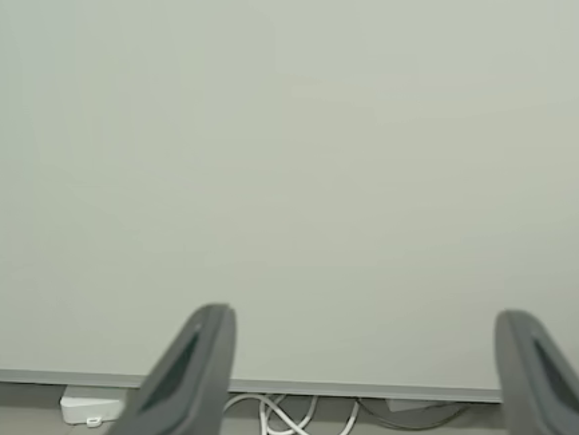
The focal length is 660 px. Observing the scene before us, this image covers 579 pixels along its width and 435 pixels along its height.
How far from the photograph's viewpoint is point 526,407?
80 mm

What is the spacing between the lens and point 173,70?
732mm

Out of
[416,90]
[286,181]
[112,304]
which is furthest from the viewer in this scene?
[112,304]

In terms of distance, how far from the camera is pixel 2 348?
0.927 m

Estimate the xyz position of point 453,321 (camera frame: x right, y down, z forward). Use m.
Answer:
(0.198, 0.126, 0.768)

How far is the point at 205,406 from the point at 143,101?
0.698 metres

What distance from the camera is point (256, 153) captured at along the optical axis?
745mm

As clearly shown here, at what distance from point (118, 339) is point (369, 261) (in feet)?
1.171

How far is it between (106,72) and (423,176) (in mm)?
359

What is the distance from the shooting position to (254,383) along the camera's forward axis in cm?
85.9

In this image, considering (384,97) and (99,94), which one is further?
(99,94)

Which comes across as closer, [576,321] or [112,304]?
[576,321]

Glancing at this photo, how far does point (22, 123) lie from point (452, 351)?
0.570m

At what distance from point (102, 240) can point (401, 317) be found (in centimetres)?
37.7

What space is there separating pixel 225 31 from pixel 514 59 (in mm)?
295

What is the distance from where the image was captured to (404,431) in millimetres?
848

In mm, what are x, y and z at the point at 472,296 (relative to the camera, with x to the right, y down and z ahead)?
(216, 93, 751)

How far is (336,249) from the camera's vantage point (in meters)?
0.766

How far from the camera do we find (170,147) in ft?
2.508

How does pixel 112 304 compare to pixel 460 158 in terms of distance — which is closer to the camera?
pixel 460 158

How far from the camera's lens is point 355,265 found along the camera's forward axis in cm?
76.7

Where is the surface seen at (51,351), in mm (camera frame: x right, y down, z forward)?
(-322, 183, 909)

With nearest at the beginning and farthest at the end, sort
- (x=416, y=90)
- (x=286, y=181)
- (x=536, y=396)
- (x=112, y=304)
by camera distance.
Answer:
(x=536, y=396) < (x=416, y=90) < (x=286, y=181) < (x=112, y=304)
